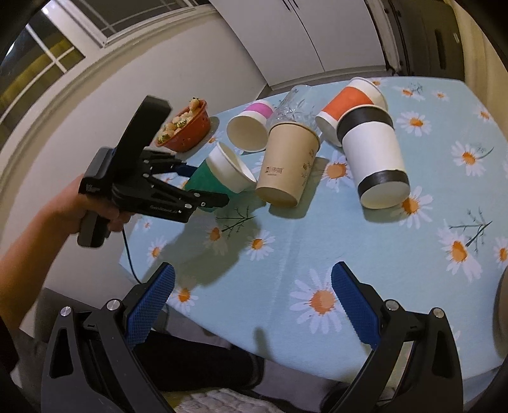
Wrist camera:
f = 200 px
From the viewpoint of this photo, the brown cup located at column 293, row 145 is 203 mm away.
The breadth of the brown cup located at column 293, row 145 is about 54 mm.
